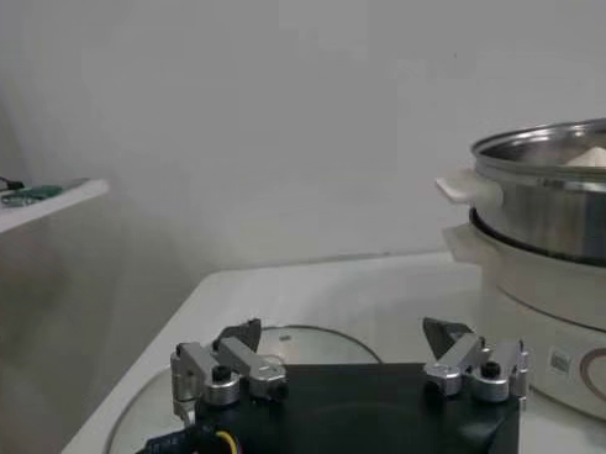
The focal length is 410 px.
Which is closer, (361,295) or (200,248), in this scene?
(361,295)

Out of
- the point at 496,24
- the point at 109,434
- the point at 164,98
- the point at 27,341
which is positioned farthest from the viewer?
the point at 27,341

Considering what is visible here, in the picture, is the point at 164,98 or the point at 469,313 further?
the point at 164,98

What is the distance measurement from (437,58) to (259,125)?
1.008ft

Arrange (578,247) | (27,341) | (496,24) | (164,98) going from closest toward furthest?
(578,247)
(496,24)
(164,98)
(27,341)

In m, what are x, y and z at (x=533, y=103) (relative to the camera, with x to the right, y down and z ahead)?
(0.368, -0.198, 0.626)

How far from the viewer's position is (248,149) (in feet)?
2.343

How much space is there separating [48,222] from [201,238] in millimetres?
309

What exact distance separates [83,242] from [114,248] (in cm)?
6.4

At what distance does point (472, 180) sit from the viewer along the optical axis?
1.219ft

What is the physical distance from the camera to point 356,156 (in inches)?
27.28

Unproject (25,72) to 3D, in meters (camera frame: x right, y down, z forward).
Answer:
(-0.482, -0.269, 0.725)

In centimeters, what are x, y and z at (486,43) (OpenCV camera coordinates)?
(28.4, -28.2, 61.0)

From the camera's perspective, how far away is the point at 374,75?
25.52 inches

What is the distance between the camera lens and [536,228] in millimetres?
318

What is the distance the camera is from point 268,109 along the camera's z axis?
688 mm

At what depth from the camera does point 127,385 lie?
1.595ft

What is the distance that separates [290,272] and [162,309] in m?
0.300

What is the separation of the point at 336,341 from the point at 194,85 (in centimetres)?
48.0

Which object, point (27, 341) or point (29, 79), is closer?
point (29, 79)

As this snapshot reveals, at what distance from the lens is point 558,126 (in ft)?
1.558

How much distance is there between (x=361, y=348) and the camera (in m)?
0.481

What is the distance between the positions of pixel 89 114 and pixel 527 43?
0.737 meters
